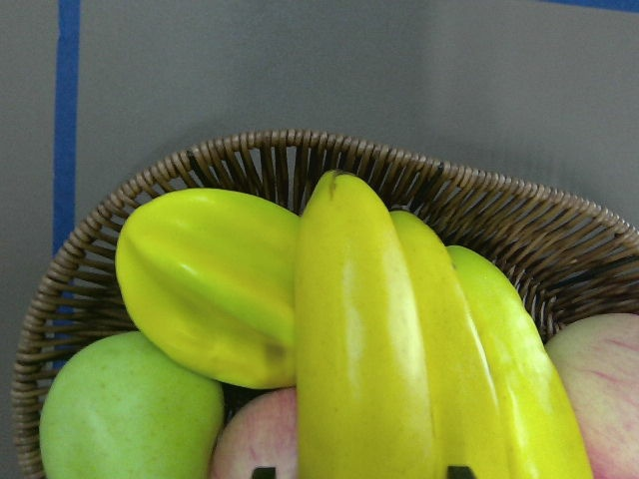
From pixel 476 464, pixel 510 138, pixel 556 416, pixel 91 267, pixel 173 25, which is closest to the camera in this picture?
pixel 476 464

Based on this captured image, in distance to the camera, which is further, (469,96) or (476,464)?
(469,96)

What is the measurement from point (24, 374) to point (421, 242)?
16.7cm

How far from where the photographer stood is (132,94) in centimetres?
21.8

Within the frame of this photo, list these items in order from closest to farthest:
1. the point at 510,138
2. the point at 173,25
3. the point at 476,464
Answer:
the point at 476,464 → the point at 173,25 → the point at 510,138

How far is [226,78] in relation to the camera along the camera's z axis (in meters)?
0.222

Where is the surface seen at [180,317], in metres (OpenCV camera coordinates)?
(-0.050, 0.029, 0.165)

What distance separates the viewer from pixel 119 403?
0.162 meters

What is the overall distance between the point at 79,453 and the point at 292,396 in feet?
0.250

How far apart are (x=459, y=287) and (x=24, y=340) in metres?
0.171

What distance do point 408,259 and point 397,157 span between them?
4.8 cm

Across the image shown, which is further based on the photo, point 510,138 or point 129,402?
point 510,138

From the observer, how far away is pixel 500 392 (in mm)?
148

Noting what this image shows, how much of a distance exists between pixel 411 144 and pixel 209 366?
5.67 inches

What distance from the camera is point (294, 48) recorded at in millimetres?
224

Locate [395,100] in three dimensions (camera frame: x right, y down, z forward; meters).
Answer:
(0.038, -0.069, 0.231)

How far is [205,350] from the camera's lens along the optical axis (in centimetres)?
16.9

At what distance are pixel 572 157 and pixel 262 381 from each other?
195 millimetres

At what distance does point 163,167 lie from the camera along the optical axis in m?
0.184

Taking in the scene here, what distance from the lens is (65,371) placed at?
175 millimetres

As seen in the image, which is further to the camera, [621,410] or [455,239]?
[455,239]

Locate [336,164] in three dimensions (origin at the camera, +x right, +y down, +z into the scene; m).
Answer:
(0.007, -0.032, 0.197)

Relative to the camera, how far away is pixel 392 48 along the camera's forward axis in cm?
22.8
